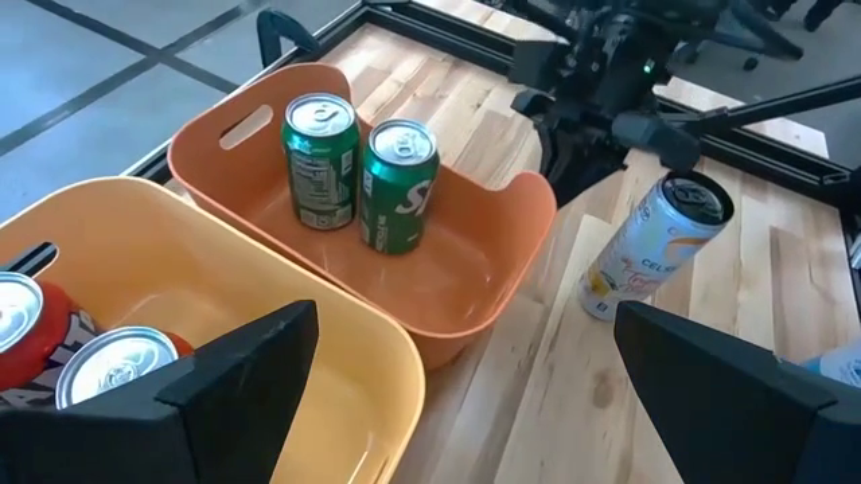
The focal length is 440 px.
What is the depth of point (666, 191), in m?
0.32
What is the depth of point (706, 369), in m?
0.08
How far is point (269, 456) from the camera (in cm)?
8.3
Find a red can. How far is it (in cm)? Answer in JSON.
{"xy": [46, 327], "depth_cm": 23.2}
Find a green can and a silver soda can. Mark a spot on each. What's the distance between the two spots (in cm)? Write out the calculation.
Green can: at (401, 156), depth ≈ 34.0 cm
Silver soda can: at (682, 214), depth ≈ 30.8 cm
Gap in the image plane ≈ 20.7 cm
Depth gap = 34.0 - 30.8 = 3.2 cm
Distance = √(gap in the image plane² + depth gap²) = √(20.7² + 3.2²) = 20.9 cm
